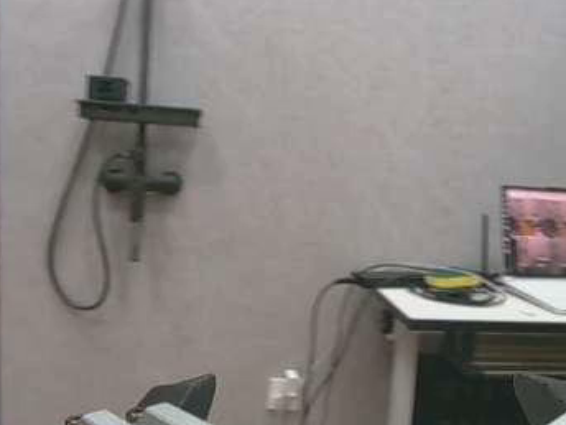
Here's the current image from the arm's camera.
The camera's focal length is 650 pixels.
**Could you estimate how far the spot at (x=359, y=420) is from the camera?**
178.1 cm

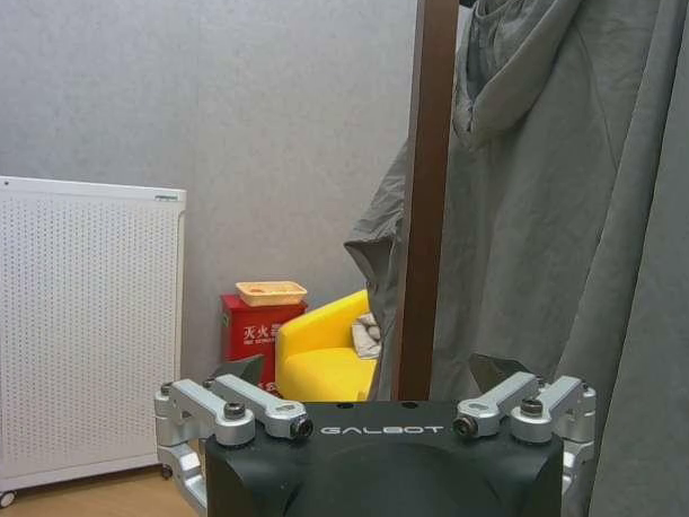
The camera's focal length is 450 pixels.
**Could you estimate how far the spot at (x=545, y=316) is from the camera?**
38.9 cm

